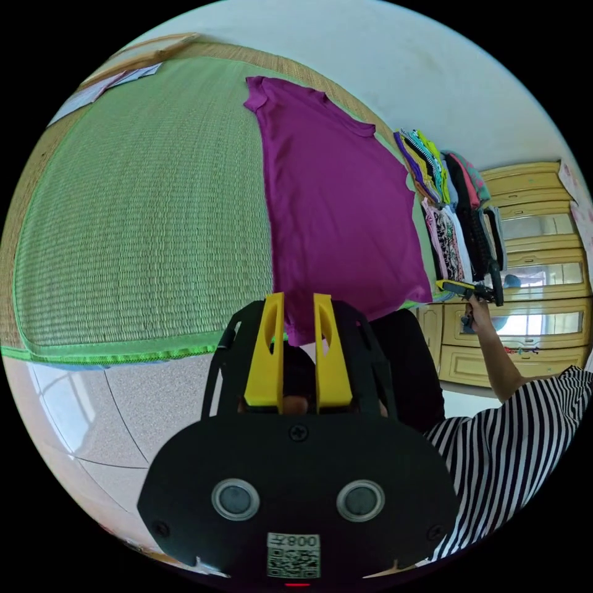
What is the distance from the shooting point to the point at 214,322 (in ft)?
0.568

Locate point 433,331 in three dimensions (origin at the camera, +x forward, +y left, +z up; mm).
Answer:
(1295, -1230, -264)

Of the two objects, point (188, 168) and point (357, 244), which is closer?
point (188, 168)

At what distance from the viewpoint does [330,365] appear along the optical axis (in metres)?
0.075

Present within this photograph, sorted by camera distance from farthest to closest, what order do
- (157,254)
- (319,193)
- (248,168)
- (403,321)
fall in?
(403,321), (319,193), (248,168), (157,254)

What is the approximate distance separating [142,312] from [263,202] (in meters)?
0.200

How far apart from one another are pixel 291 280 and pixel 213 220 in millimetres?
123

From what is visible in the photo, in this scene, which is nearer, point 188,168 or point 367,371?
point 367,371

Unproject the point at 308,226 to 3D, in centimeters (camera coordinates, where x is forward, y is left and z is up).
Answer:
(24.0, -1.5, 11.1)

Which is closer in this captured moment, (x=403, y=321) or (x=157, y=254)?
(x=157, y=254)

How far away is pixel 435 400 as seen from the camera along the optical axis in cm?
31.2

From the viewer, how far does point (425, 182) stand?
0.551 meters

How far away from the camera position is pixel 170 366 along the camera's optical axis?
563mm

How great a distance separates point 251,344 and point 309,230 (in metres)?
0.204

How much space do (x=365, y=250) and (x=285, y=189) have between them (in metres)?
0.170

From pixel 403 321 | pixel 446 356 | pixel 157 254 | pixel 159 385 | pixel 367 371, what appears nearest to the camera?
pixel 367 371

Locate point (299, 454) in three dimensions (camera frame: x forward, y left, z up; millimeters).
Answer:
(41, 0, -46)

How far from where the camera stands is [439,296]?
0.622 m

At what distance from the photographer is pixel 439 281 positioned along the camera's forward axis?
0.579 m

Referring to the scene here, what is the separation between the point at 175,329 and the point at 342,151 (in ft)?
1.489

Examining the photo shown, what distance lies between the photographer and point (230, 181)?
19.1 centimetres

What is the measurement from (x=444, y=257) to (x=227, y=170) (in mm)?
805

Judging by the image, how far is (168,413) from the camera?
0.533 metres
